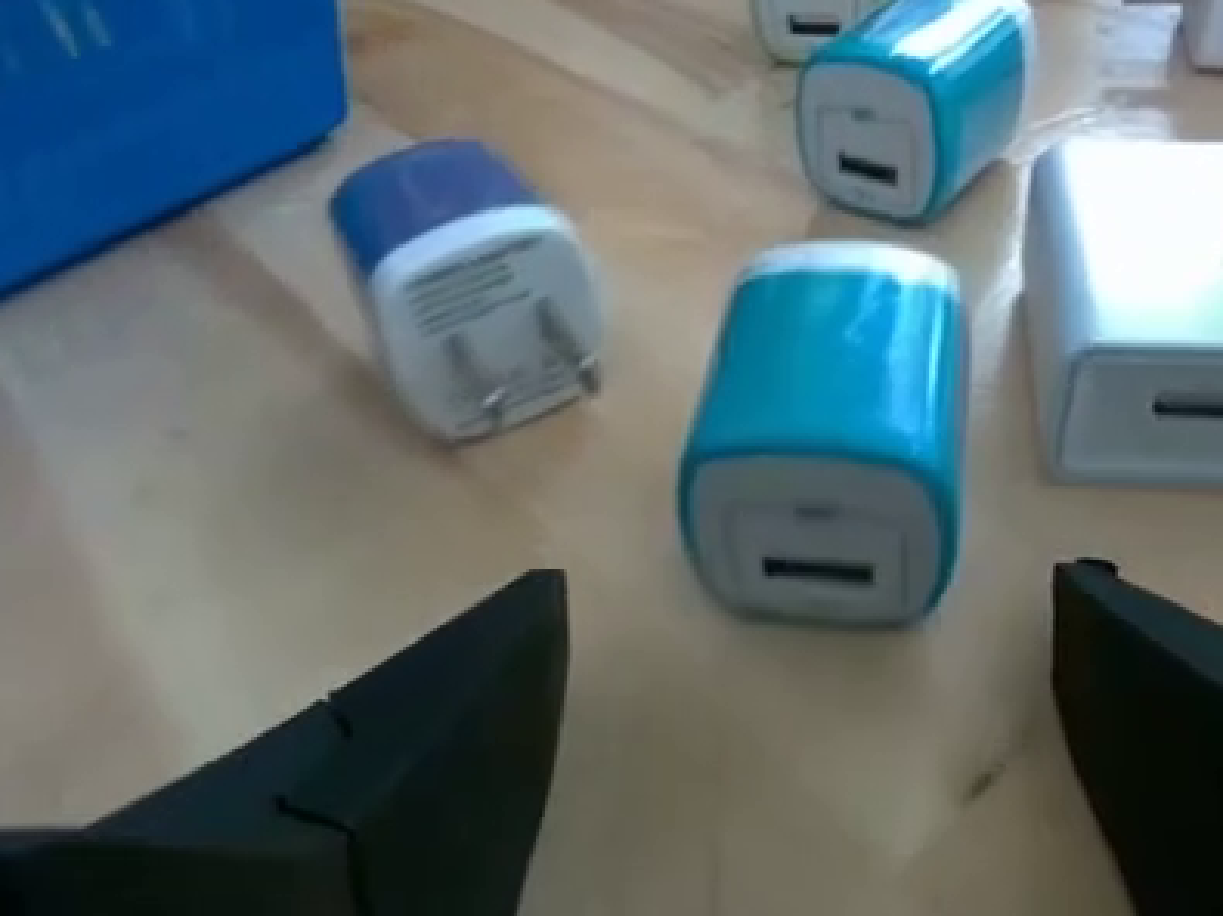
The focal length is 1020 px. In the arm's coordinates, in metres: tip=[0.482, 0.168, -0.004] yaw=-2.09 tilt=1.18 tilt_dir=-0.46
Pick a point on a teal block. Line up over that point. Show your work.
Teal block: pixel (818, 431)
Where the gripper would land: (834, 625)
Offset right in the image ≈ 0.001 m
Offset up in the image ≈ 0.006 m
Image right, in the arm's axes = (cos(yaw), sin(yaw)) = (cos(-2.09), sin(-2.09)) = (-0.496, -0.868)
Image up, in the arm's axes = (-sin(yaw), cos(yaw)) = (0.868, -0.496)
Move = offset right × image right + offset up × image up = 0.001 × (-0.496, -0.868) + 0.006 × (0.868, -0.496) = (0.005, -0.004) m
Target = tip + move = (0.482, 0.168) + (0.005, -0.004) = (0.487, 0.164) m
Distance to move = √(0.005² + (-0.004)²) = 0.006 m
Already lined up (within 0.02 m)? 0.006 < 0.02, so yes
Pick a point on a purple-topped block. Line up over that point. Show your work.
Purple-topped block: pixel (465, 270)
Where the gripper would land: (834, 625)
Offset right in the image ≈ -0.043 m
Offset up in the image ≈ 0.042 m
Image right, in the arm's axes = (cos(yaw), sin(yaw)) = (cos(-2.09), sin(-2.09)) = (-0.496, -0.868)
Image up, in the arm's axes = (-sin(yaw), cos(yaw)) = (0.868, -0.496)
Move = offset right × image right + offset up × image up = -0.043 × (-0.496, -0.868) + 0.042 × (0.868, -0.496) = (0.058, 0.016) m
Target = tip + move = (0.482, 0.168) + (0.058, 0.016) = (0.540, 0.184) m
Distance to move = √(0.058² + 0.016²) = 0.060 m
Already lined up (within 0.02 m)? 0.060 ≥ 0.02, so no
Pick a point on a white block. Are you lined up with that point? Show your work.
White block: pixel (1193, 304)
Where the gripper would land: (834, 625)
Offset right in the image ≈ 0.045 m
Offset up in the image ≈ 0.030 m
Image right, in the arm's axes = (cos(yaw), sin(yaw)) = (cos(-2.09), sin(-2.09)) = (-0.496, -0.868)
Image up, in the arm's axes = (-sin(yaw), cos(yaw)) = (0.868, -0.496)
Move = offset right × image right + offset up × image up = 0.045 × (-0.496, -0.868) + 0.030 × (0.868, -0.496) = (0.004, -0.054) m
Target = tip + move = (0.482, 0.168) + (0.004, -0.054) = (0.486, 0.114) m
Distance to move = √(0.004² + (-0.054)²) = 0.054 m
Lined up (within 0.02 m)? 0.054 ≥ 0.02, so no
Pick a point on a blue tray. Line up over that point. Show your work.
Blue tray: pixel (32, 88)
Where the gripper would land: (834, 625)
Offset right in the image ≈ -0.124 m
Offset up in the image ≈ 0.095 m
Image right, in the arm's axes = (cos(yaw), sin(yaw)) = (cos(-2.09), sin(-2.09)) = (-0.496, -0.868)
Image up, in the arm's axes = (-sin(yaw), cos(yaw)) = (0.868, -0.496)
Move = offset right × image right + offset up × image up = -0.124 × (-0.496, -0.868) + 0.095 × (0.868, -0.496) = (0.144, 0.061) m
Target = tip + move = (0.482, 0.168) + (0.144, 0.061) = (0.626, 0.229) m
Distance to move = √(0.144² + 0.061²) = 0.156 m
Already lined up (within 0.02 m)? 0.156 ≥ 0.02, so no
